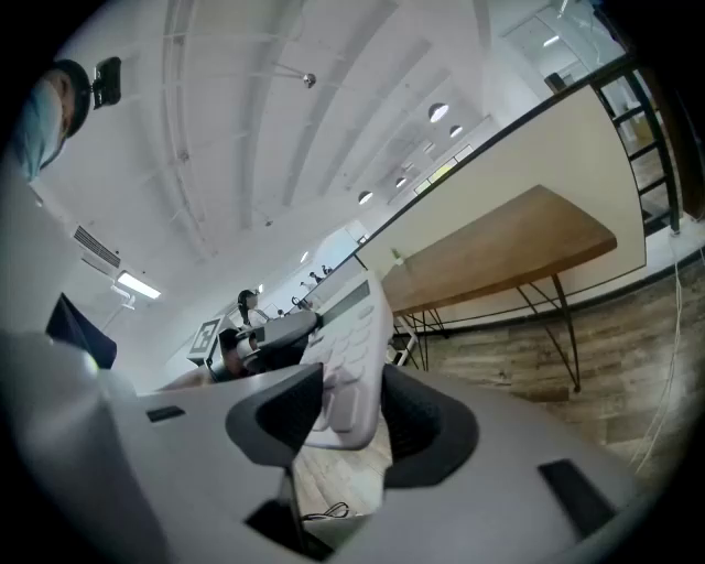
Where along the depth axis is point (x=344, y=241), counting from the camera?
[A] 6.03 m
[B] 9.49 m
[A]
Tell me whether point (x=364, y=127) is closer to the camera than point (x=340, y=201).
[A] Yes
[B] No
[A]
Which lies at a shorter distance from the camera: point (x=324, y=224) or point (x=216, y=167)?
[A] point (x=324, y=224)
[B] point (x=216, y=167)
[B]
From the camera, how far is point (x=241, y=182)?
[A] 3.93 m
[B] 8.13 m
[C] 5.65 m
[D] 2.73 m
[D]
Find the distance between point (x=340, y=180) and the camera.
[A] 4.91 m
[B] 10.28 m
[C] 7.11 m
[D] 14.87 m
[A]
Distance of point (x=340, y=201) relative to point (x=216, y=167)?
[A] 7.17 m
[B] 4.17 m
[B]
